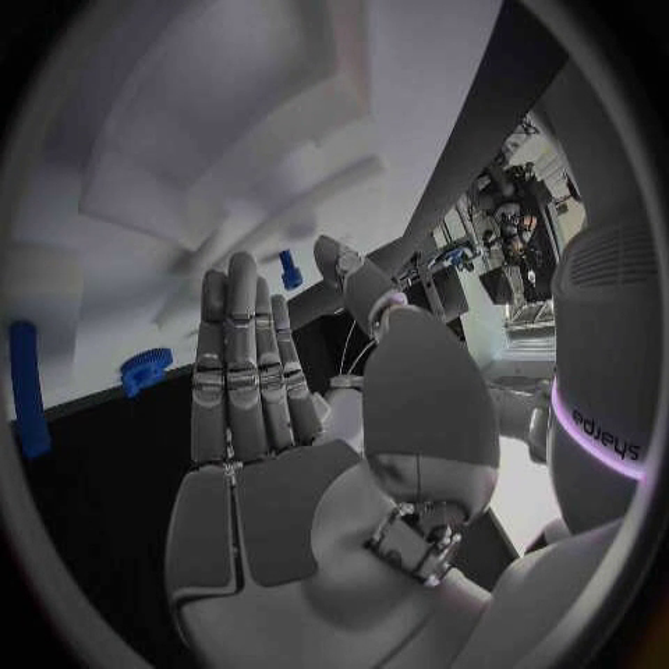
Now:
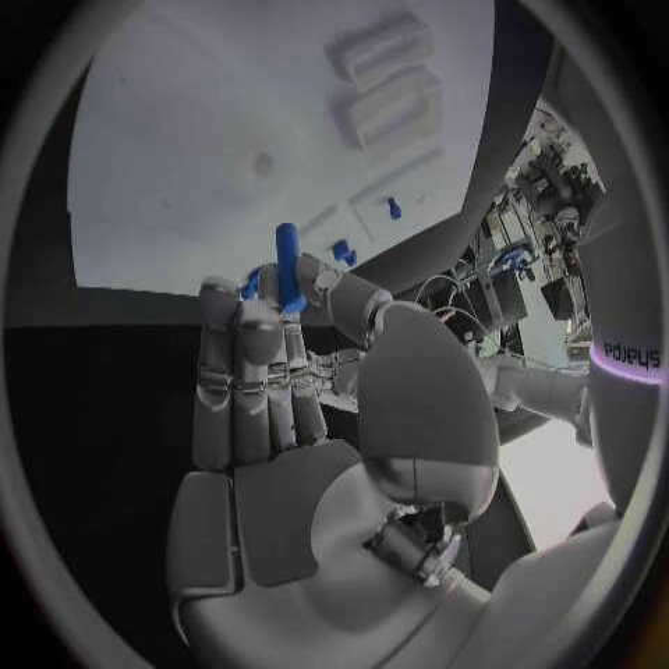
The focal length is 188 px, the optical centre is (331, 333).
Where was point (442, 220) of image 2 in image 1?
[378, 247]
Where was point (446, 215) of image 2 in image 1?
[384, 242]
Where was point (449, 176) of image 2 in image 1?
[390, 199]
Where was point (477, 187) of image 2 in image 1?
[429, 207]
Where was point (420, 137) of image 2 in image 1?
[327, 137]
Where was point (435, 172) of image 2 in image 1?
[366, 196]
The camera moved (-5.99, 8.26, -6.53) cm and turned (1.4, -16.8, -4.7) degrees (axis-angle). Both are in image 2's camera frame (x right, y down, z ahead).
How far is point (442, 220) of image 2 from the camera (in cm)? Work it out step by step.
Same point in image 1: (378, 247)
Lens distortion: too large to triangulate
Depth by eye ≈ 28.3 cm
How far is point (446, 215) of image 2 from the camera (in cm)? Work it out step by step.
Same point in image 1: (384, 242)
Lens distortion: too large to triangulate
Depth by eye ≈ 26.4 cm
